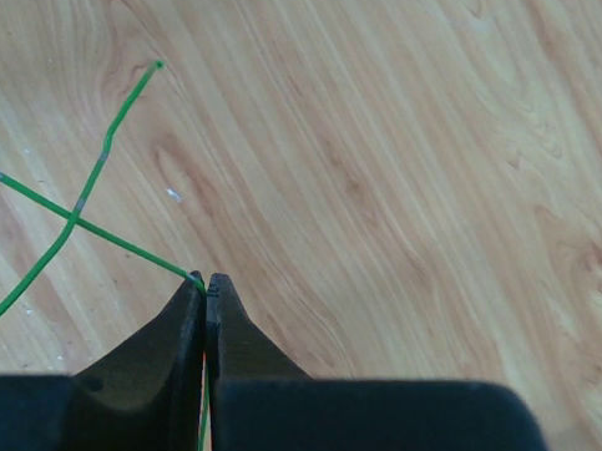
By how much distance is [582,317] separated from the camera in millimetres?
338

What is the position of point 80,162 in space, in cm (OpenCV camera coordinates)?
(-11.7, -3.3, 27.2)

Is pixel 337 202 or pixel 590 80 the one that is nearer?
pixel 337 202

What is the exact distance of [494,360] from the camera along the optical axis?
32.6 cm

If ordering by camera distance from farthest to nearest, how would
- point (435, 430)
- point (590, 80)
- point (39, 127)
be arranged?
point (590, 80) > point (39, 127) > point (435, 430)

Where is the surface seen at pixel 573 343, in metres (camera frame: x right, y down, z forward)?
(0.158, 0.069, 0.337)

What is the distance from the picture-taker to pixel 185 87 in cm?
28.3

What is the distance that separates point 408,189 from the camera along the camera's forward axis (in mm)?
312

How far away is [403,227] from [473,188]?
0.154 ft

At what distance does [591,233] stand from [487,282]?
0.070m

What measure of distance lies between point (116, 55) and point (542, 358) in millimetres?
297

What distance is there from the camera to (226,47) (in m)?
0.288

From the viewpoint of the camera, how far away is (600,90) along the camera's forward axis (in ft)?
1.107

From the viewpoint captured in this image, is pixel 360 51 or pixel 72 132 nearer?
pixel 72 132

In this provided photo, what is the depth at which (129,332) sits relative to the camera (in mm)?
279

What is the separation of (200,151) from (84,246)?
0.080 m

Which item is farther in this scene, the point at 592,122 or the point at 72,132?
the point at 592,122

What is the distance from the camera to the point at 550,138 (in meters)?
0.331

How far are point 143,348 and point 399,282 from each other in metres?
0.237

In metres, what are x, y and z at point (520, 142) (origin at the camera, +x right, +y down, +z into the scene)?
(0.125, -0.048, 0.327)

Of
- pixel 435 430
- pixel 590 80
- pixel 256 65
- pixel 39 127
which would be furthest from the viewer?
pixel 590 80

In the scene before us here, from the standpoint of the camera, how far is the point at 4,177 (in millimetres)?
262

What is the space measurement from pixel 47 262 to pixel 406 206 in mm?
199
